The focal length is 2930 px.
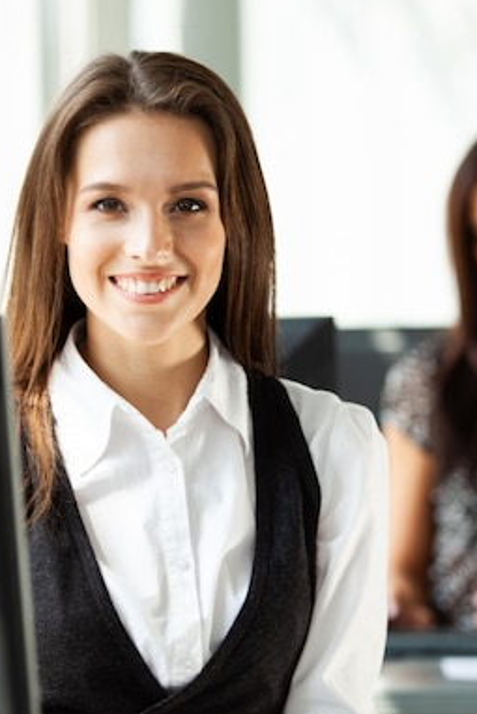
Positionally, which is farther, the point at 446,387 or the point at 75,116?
the point at 446,387

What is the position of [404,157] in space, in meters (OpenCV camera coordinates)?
(0.42, -0.50, 7.40)

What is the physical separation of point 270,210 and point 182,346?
212 mm

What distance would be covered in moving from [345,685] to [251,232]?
1.66 ft

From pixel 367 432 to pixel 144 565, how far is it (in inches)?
12.0

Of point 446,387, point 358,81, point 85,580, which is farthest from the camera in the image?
point 358,81

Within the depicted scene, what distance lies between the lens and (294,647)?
113 inches

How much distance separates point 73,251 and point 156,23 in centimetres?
435

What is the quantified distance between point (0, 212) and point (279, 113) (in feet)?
4.71

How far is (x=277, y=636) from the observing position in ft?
9.34

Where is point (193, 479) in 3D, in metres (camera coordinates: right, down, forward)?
(-0.04, 0.12, 2.93)

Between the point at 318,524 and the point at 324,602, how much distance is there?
0.27 feet

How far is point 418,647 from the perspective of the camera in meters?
4.26

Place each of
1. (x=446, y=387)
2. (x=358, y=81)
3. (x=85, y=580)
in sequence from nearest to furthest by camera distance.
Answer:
1. (x=85, y=580)
2. (x=446, y=387)
3. (x=358, y=81)

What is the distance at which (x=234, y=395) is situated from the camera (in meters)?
3.01

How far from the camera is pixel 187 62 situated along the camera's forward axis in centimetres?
308

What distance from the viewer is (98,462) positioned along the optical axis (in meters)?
2.91

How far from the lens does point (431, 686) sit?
3.89 meters

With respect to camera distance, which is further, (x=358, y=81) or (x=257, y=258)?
(x=358, y=81)

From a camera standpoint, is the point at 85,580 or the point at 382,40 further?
the point at 382,40

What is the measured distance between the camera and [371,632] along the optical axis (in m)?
2.95

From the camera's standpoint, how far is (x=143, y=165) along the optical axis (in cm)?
295

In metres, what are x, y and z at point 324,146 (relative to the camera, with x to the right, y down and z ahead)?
(0.22, -0.53, 7.39)
